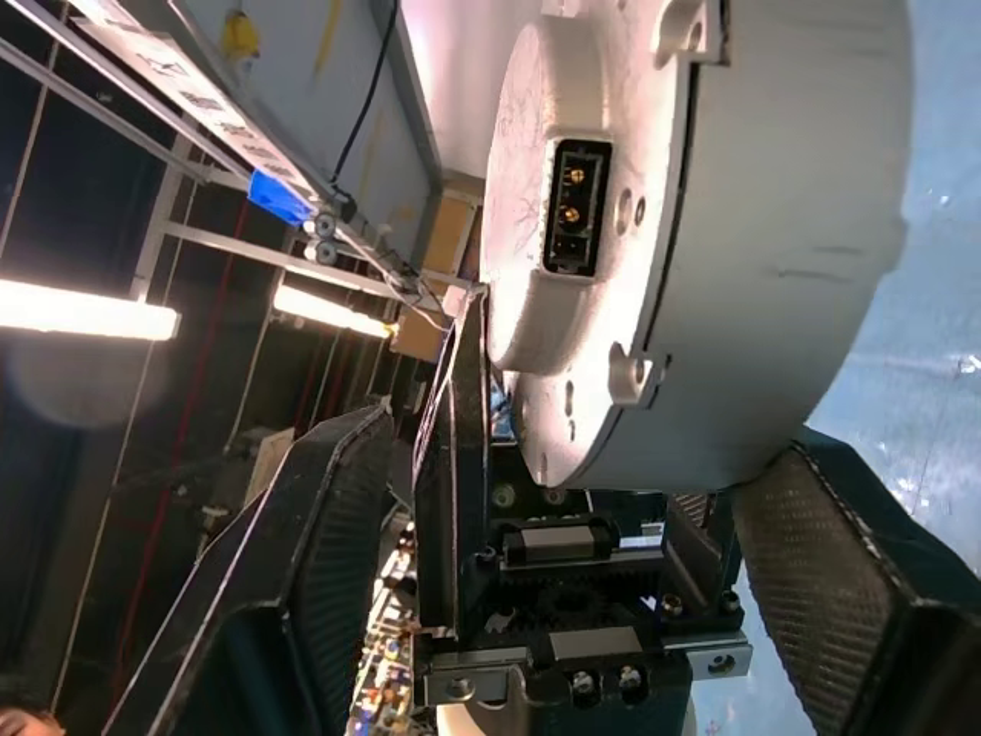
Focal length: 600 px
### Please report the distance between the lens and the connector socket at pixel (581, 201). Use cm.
Looks like 7.4 centimetres.

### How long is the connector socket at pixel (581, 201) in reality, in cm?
About 1.6 centimetres.

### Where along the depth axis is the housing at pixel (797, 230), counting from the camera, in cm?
It's 6.2 centimetres away.

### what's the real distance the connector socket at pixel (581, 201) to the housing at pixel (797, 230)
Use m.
Roughly 0.025 metres.

